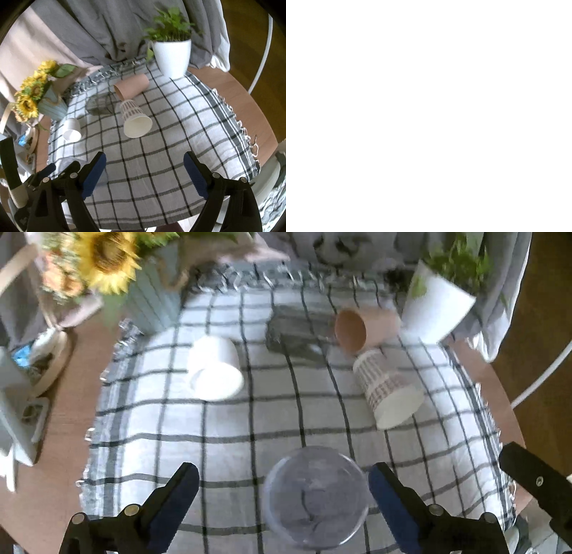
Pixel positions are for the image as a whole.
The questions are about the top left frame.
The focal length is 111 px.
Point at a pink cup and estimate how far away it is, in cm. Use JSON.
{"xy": [131, 86], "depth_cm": 32.6}
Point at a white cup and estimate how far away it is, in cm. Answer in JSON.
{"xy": [72, 130], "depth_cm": 29.3}
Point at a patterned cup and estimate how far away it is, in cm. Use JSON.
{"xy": [137, 118], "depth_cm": 25.1}
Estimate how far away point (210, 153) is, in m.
0.230
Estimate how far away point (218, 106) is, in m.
0.286
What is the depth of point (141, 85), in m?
0.342
